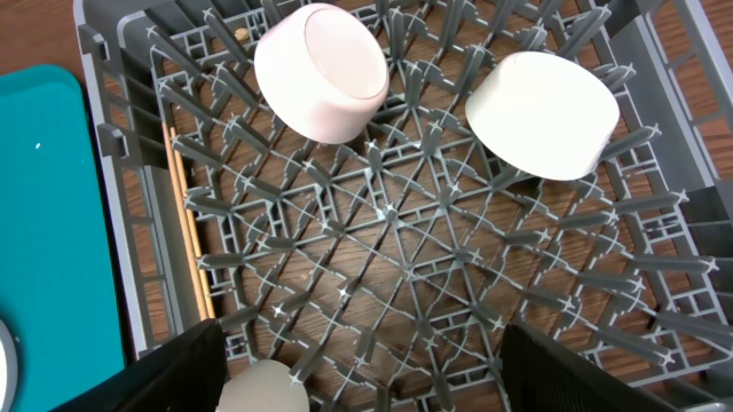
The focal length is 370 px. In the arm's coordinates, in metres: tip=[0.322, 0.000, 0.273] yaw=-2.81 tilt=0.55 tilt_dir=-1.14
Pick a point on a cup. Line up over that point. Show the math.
Cup: pixel (265, 393)
Spot straight below the gripper: (381, 272)
Error right in the image ≈ -0.089 m
Error up in the image ≈ -0.089 m
Image right, in the arm's axes = (cos(yaw), sin(yaw)) = (cos(-2.81), sin(-2.81)) = (-0.946, -0.326)
Image up, in the arm's axes = (-sin(yaw), cos(yaw)) = (0.326, -0.946)
Move = error right × image right + error up × image up = -0.089 × (-0.946, -0.326) + (-0.089) × (0.326, -0.946) = (0.055, 0.113) m
Target = tip + move = (0.322, 0.000) + (0.055, 0.113) = (0.377, 0.113) m
Distance to move = √(0.055² + 0.113²) = 0.126 m
Lined up to begin with (within 0.02 m)? 0.126 ≥ 0.02, so no
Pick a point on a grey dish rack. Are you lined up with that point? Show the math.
Grey dish rack: pixel (641, 287)
Spot straight below the gripper: (381, 272)
Error right in the image ≈ 0.189 m
Error up in the image ≈ -0.004 m
Image right, in the arm's axes = (cos(yaw), sin(yaw)) = (cos(-2.81), sin(-2.81)) = (-0.946, -0.326)
Image up, in the arm's axes = (-sin(yaw), cos(yaw)) = (0.326, -0.946)
Move = error right × image right + error up × image up = 0.189 × (-0.946, -0.326) + (-0.004) × (0.326, -0.946) = (-0.180, -0.058) m
Target = tip + move = (0.322, 0.000) + (-0.180, -0.058) = (0.142, -0.058) m
Distance to move = √((-0.180)² + (-0.058)²) = 0.189 m
Lined up (within 0.02 m)? 0.189 ≥ 0.02, so no
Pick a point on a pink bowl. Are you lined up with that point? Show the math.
Pink bowl: pixel (322, 73)
Spot straight below the gripper: (381, 272)
Error right in the image ≈ -0.042 m
Error up in the image ≈ 0.153 m
Image right, in the arm's axes = (cos(yaw), sin(yaw)) = (cos(-2.81), sin(-2.81)) = (-0.946, -0.326)
Image up, in the arm's axes = (-sin(yaw), cos(yaw)) = (0.326, -0.946)
Move = error right × image right + error up × image up = -0.042 × (-0.946, -0.326) + 0.153 × (0.326, -0.946) = (0.090, -0.131) m
Target = tip + move = (0.322, 0.000) + (0.090, -0.131) = (0.412, -0.131) m
Distance to move = √(0.090² + (-0.131)²) = 0.159 m
Lined up (within 0.02 m)? 0.159 ≥ 0.02, so no
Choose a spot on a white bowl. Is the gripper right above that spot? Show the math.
White bowl: pixel (544, 115)
Spot straight below the gripper: (381, 272)
Error right in the image ≈ 0.121 m
Error up in the image ≈ 0.121 m
Image right, in the arm's axes = (cos(yaw), sin(yaw)) = (cos(-2.81), sin(-2.81)) = (-0.946, -0.326)
Image up, in the arm's axes = (-sin(yaw), cos(yaw)) = (0.326, -0.946)
Move = error right × image right + error up × image up = 0.121 × (-0.946, -0.326) + 0.121 × (0.326, -0.946) = (-0.075, -0.154) m
Target = tip + move = (0.322, 0.000) + (-0.075, -0.154) = (0.247, -0.154) m
Distance to move = √((-0.075)² + (-0.154)²) = 0.171 m
Lined up (within 0.02 m)? 0.171 ≥ 0.02, so no
